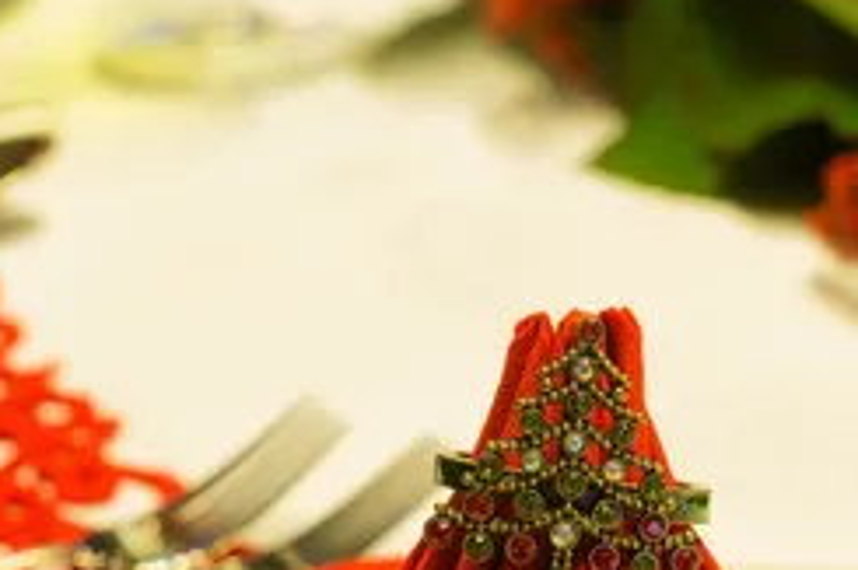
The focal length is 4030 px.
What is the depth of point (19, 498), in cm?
83.5
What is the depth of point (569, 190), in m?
0.98
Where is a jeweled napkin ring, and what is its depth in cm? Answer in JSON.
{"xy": [572, 480], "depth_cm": 63.9}
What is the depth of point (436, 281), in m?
0.94
